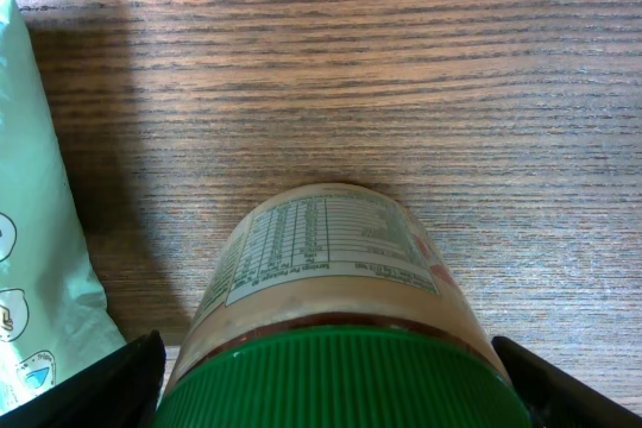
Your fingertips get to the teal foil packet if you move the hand 7.1 cm left, 0.6 cm up and 0.1 cm forward.
